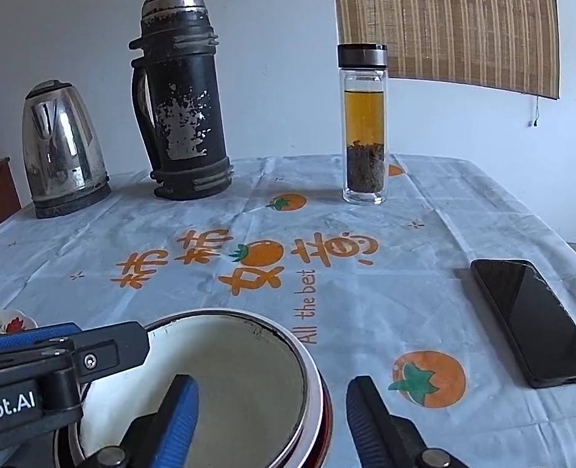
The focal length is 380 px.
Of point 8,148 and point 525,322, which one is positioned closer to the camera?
point 525,322

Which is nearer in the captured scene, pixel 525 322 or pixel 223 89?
pixel 525 322

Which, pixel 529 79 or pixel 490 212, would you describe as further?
pixel 529 79

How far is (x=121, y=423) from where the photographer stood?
0.483ft

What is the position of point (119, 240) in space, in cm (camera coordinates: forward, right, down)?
(45.2, -21.8, 0.4)

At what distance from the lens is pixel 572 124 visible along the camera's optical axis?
1545 mm

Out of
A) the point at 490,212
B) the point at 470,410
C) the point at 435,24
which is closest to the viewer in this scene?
the point at 470,410

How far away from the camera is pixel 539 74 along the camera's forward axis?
148.5 centimetres

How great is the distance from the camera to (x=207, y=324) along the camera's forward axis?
7.11 inches

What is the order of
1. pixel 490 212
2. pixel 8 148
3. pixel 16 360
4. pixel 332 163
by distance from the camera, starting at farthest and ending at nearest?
pixel 8 148
pixel 332 163
pixel 490 212
pixel 16 360

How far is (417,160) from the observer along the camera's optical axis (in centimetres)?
71.5

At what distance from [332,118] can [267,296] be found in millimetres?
1567

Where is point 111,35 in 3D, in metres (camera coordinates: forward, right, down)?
(1.614, -0.890, -1.081)

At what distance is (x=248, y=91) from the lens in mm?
1722

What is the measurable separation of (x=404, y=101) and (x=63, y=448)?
1.86 meters

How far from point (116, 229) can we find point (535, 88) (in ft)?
6.52

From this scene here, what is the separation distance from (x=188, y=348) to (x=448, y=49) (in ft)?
6.15

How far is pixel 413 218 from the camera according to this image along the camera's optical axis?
45.6 cm

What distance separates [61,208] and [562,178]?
2240 millimetres

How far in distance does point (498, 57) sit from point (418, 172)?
1.43 m

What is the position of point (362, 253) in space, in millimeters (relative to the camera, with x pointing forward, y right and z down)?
(381, 77, 19)

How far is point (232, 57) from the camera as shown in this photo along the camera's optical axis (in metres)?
1.65

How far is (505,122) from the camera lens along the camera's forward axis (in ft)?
5.36
